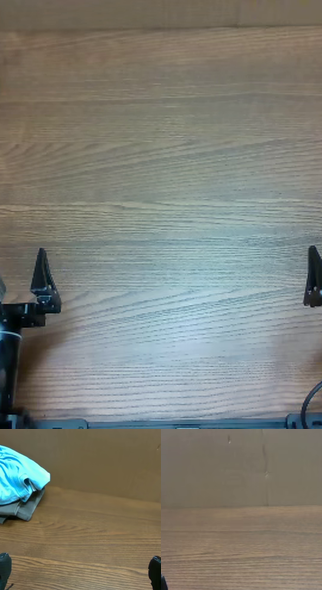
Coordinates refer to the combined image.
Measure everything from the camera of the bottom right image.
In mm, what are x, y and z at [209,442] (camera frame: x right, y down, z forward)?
(-96, -202, 604)

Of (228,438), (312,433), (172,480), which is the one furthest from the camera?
(172,480)

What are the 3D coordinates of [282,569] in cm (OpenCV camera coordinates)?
(7.9, 11.4, 36.5)

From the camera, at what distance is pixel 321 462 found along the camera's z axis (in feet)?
1.784

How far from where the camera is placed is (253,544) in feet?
1.497

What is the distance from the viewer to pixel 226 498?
675 mm

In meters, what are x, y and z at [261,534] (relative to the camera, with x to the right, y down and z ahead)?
(0.051, 0.062, 0.494)

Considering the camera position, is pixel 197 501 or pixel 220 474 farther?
pixel 197 501

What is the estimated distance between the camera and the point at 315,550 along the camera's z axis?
1.313 feet

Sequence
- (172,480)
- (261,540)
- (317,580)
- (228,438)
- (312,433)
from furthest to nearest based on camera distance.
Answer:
(172,480), (228,438), (312,433), (261,540), (317,580)

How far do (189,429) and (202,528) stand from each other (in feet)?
0.978

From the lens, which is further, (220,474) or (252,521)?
(220,474)

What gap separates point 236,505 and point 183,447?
249mm

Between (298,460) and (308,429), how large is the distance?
0.087m

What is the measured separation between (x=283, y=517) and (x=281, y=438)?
222mm

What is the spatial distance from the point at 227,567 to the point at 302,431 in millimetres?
404

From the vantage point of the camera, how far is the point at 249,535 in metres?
0.493

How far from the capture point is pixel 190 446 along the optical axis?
624 millimetres

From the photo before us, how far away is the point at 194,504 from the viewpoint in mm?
719

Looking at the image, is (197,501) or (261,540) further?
(197,501)

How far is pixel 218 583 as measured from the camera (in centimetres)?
36.1

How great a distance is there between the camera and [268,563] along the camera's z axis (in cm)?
38.6

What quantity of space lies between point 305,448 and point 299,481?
0.096 m
